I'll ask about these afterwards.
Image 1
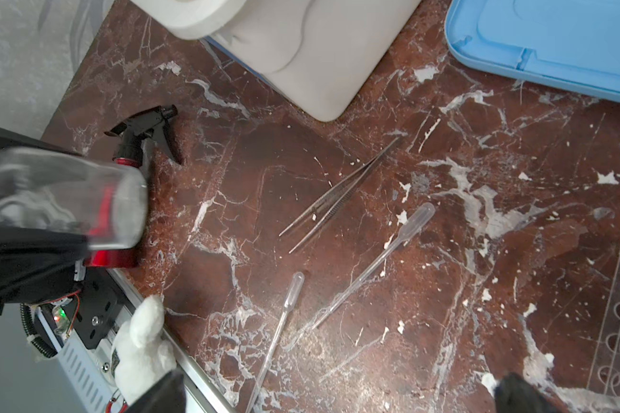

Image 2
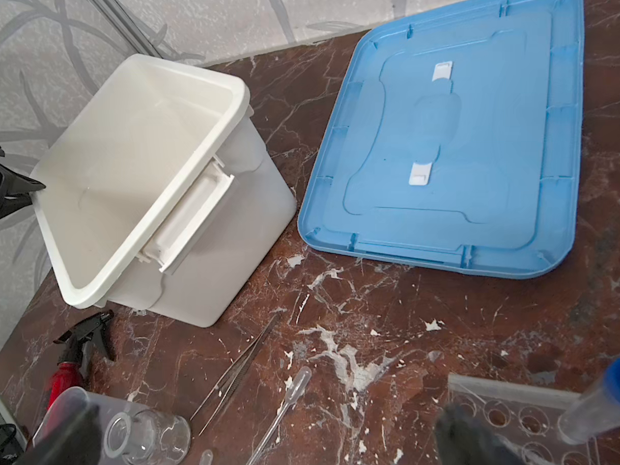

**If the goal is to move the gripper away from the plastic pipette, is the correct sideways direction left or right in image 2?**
right

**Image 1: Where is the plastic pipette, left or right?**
right

